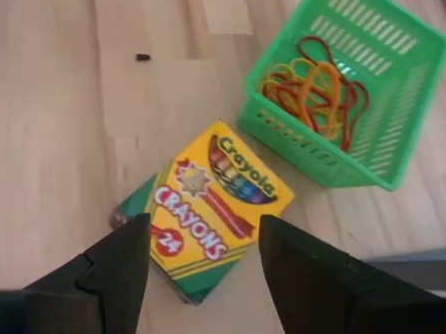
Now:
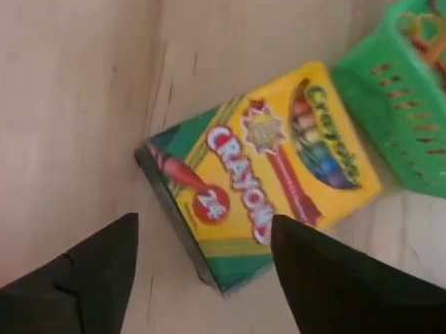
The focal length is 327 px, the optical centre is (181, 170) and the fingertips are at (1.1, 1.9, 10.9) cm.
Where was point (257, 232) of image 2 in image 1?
[209, 252]
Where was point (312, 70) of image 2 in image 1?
[217, 128]
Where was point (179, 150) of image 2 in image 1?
[137, 212]
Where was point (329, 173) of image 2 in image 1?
[251, 194]
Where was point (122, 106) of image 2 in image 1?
[92, 191]
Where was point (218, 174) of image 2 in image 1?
[168, 219]
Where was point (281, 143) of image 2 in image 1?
[209, 185]
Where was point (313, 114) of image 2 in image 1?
[227, 157]
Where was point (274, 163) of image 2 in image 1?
[208, 200]
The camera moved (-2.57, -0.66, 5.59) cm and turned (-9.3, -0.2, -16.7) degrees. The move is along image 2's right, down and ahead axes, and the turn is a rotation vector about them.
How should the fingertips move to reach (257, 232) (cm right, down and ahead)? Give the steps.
Match in image 1: (209, 252)
Lens distortion: small
With the camera's turn undone = (209, 252) rotated by (9.3, 0.2, 16.7) degrees = (193, 203)
Disparity in x = 193 − 257 = -64 px
Pixels from centre = 193 − 181 = 12 px
Depth = (focal length × move right − pixels from centre × move ahead) / disparity = (327 × (-2.57) − 12 × 5.59) / (-64) = (-840.39 − 67.08) / (-64) = -907.47 / (-64) = 14.2 cm
Right of the camera = (x − centre x) × depth / focal length = (257 − 181) × 14.2 / 327 = 3.3 cm
Down from the camera = (y − centre y) × depth / focal length = (232 − 170) × 14.2 / 327 = 2.7 cm
From the fingertips = (right, down, depth) − fingertips = (3.3, 2.7, 14.2) − (1.1, 1.9, 10.9) = (2.2, 0.8, 3.3) cm
Is that point where the fingertips would close? no
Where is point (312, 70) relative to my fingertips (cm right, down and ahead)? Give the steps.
Match in image 1: (217, 128)
Lens distortion: small
With the camera's turn undone = (217, 128) rotated by (9.3, 0.2, 16.7) degrees = (238, 86)
Disparity in x = 238 − 312 = -74 px
Pixels from centre = 238 − 181 = 57 px
Depth = (focal length × move right − pixels from centre × move ahead) / disparity = (327 × (-2.57) − 57 × 5.59) / (-74) = (-840.39 − 318.63) / (-74) = -1159.02 / (-74) = 15.7 cm
Right of the camera = (x − centre x) × depth / focal length = (312 − 181) × 15.7 / 327 = 6.3 cm
Down from the camera = (y − centre y) × depth / focal length = (70 − 170) × 15.7 / 327 = -4.8 cm
From the fingertips = (right, down, depth) − fingertips = (6.3, -4.8, 15.7) − (1.1, 1.9, 10.9) = (5.2, -6.7, 4.8) cm
Is that point where the fingertips would close? no
